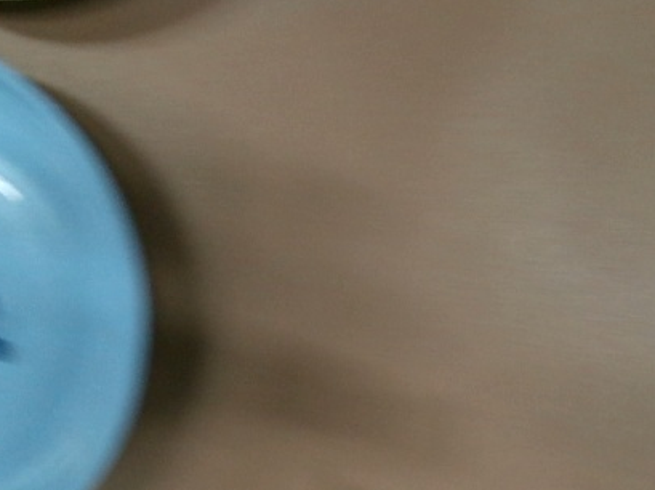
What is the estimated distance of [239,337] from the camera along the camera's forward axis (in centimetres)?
22.6

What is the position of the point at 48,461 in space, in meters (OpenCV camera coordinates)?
(-0.101, 0.079, 0.220)

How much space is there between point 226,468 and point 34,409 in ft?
0.240

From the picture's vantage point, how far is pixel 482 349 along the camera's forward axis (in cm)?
22.1

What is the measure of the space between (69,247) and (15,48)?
0.073m

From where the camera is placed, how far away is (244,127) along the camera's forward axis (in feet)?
0.734

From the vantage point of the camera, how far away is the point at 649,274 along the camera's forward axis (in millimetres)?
216

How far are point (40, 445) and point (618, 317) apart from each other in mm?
214

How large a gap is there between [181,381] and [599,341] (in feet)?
0.501

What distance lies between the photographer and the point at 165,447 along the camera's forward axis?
22.9cm

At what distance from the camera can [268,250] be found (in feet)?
0.737

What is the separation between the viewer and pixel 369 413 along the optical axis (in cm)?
22.4

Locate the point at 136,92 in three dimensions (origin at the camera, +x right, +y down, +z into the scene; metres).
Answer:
(-0.067, -0.054, 0.226)

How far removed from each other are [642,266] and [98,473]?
0.204 m

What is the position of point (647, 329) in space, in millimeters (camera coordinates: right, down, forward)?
(115, 30, 216)

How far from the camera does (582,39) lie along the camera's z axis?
0.215 m

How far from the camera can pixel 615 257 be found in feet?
0.710

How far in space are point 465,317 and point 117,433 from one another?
128mm
